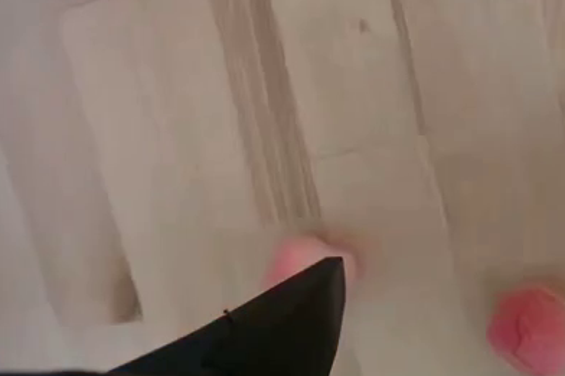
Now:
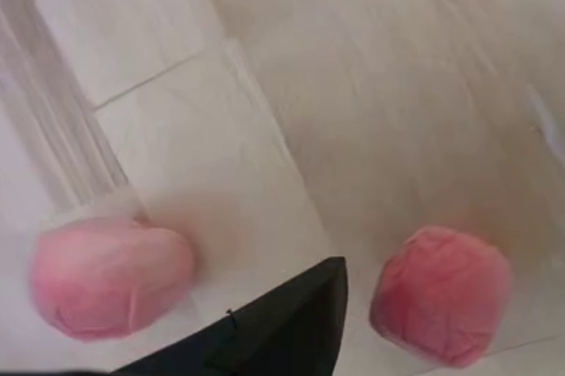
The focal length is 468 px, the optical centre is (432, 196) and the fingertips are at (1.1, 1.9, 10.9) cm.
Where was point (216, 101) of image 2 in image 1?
[400, 173]
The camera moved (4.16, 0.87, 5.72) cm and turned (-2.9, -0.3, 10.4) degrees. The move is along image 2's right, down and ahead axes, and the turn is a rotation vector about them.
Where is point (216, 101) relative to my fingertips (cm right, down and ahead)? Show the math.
Same point in image 1: (400, 173)
Lens distortion: small
With the camera's turn undone = (400, 173) rotated by (2.9, 0.3, -10.4) degrees = (397, 155)
Parallax in x = 397 - 216 = 181 px
Pixels from centre = 397 - 432 = -35 px
Depth = (focal length * move right - pixels from centre * move ahead) / parallax = (468 * 4.16 - (-35) * 5.72) / 181 = (1946.88 - (-200.2)) / 181 = 2147.08 / 181 = 11.9 cm
Right of the camera = (x - centre x) * depth / focal length = (216 - 432) * 11.9 / 468 = -5.5 cm
Down from the camera = (y - centre y) * depth / focal length = (101 - 196) * 11.9 / 468 = -2.4 cm
From the fingertips = (right, down, depth) - fingertips = (-5.5, -2.4, 11.9) - (1.1, 1.9, 10.9) = (-6.6, -4.3, 1.0) cm
If I closed now, would that point be between the fingertips? no
